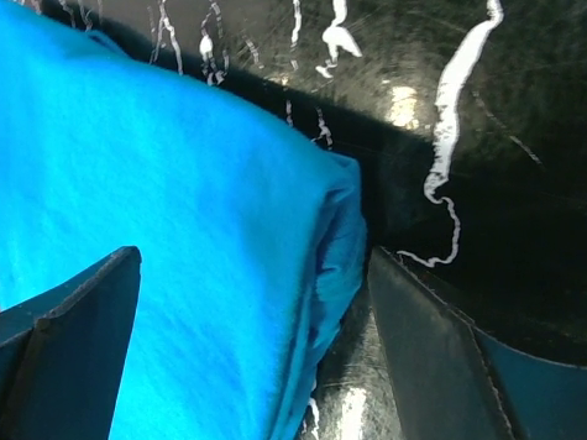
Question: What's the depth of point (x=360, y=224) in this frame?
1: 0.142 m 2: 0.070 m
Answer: 1: 0.142 m

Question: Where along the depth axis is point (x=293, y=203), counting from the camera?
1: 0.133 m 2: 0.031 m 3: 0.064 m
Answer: 1: 0.133 m

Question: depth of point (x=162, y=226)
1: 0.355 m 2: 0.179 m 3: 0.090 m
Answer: 2: 0.179 m

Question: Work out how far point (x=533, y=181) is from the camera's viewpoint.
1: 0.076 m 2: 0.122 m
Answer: 2: 0.122 m

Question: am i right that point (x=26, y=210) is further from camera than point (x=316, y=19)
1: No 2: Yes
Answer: 2: Yes

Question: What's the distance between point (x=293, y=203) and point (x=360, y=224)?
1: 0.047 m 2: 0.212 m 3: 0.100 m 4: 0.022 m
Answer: 4: 0.022 m

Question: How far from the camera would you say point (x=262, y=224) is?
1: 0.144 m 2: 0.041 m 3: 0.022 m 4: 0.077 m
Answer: 1: 0.144 m

